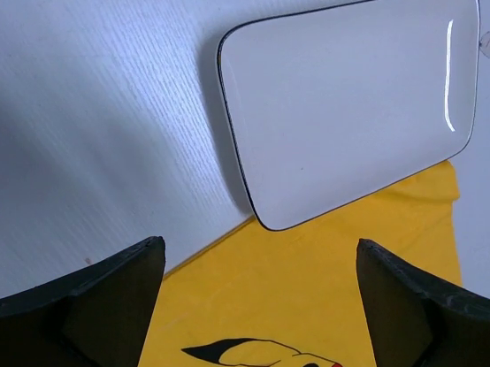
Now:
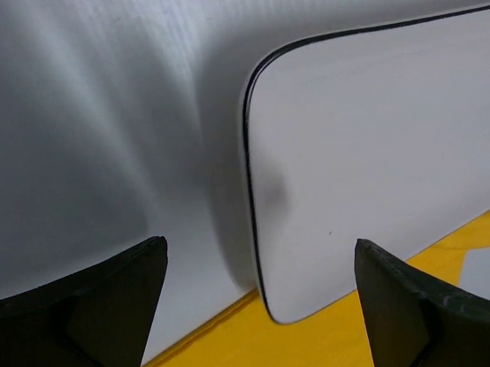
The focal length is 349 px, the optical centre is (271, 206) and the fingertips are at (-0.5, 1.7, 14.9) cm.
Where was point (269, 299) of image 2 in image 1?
[261, 218]
